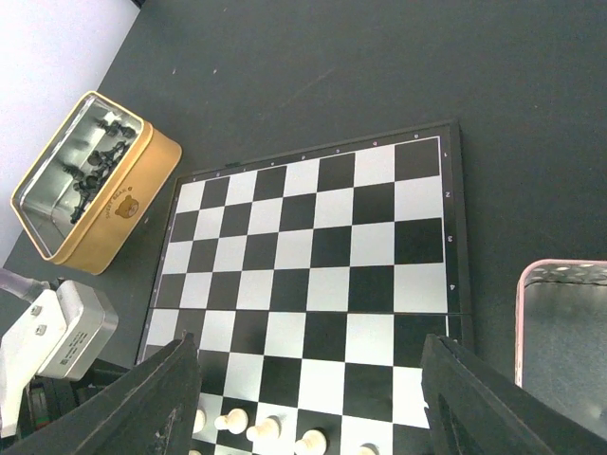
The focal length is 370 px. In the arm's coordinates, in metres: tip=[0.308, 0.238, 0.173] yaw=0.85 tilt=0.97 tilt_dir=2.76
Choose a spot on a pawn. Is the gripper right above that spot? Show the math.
Pawn: at (234, 422)
Spot straight below the gripper: (425, 382)
Offset right in the image ≈ -0.128 m
Offset up in the image ≈ -0.024 m
Image right, in the arm's axes = (cos(yaw), sin(yaw)) = (cos(0.85), sin(0.85)) = (0.660, 0.751)
Image up, in the arm's axes = (-sin(yaw), cos(yaw)) = (-0.751, 0.660)
Move = offset right * image right + offset up * image up = -0.128 * (0.660, 0.751) + (-0.024) * (-0.751, 0.660) = (-0.066, -0.112) m
Goal = tip + move = (0.308, 0.238) + (-0.066, -0.112) = (0.242, 0.126) m
Length of the move = sqrt((-0.066)^2 + (-0.112)^2) = 0.130 m
Lined up (within 0.02 m)? 0.130 >= 0.02, so no
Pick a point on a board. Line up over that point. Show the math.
Board: at (313, 264)
Spot straight below the gripper: (425, 382)
Offset right in the image ≈ -0.068 m
Offset up in the image ≈ 0.083 m
Image right, in the arm's axes = (cos(yaw), sin(yaw)) = (cos(0.85), sin(0.85)) = (0.660, 0.751)
Image up, in the arm's axes = (-sin(yaw), cos(yaw)) = (-0.751, 0.660)
Move = offset right * image right + offset up * image up = -0.068 * (0.660, 0.751) + 0.083 * (-0.751, 0.660) = (-0.107, 0.004) m
Goal = tip + move = (0.308, 0.238) + (-0.107, 0.004) = (0.201, 0.242) m
Length of the move = sqrt((-0.107)^2 + 0.004^2) = 0.107 m
Lined up before the move (within 0.02 m)? 0.107 >= 0.02, so no
